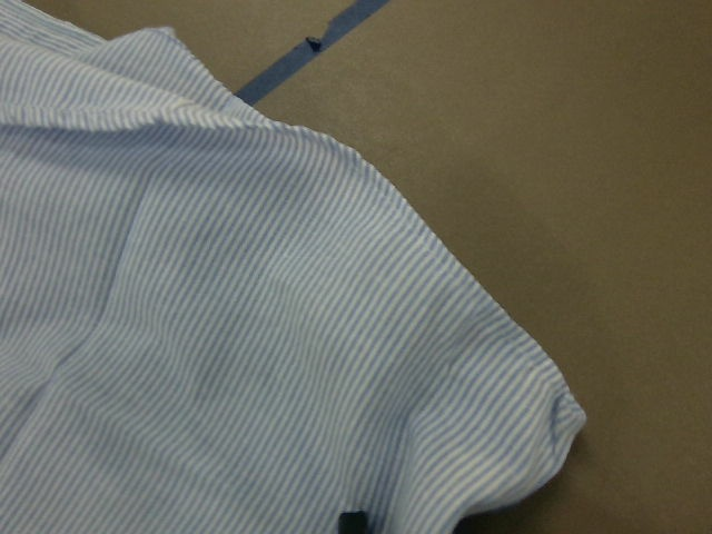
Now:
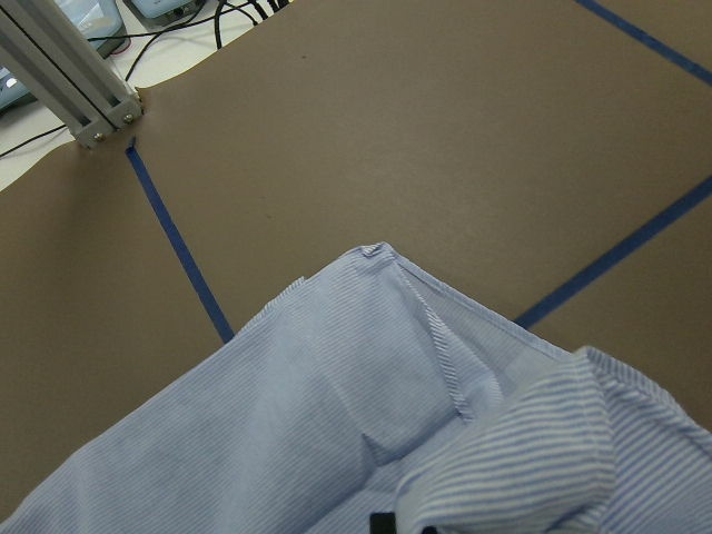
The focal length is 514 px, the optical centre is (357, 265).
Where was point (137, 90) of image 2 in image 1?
out of view
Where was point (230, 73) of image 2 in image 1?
out of view
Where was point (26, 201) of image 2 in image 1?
out of view
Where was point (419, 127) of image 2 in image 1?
out of view
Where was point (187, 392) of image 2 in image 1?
out of view
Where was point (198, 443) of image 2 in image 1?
out of view
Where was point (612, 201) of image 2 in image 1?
out of view
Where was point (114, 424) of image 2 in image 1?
out of view
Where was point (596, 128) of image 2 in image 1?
out of view
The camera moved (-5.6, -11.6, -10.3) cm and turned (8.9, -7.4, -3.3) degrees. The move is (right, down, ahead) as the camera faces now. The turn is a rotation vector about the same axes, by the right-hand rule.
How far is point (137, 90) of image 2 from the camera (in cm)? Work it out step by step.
Match in image 1: out of view, so can't triangulate
Depth ≈ 50.7 cm
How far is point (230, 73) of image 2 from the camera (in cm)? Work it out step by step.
Match in image 1: out of view, so can't triangulate
Depth ≈ 50.0 cm
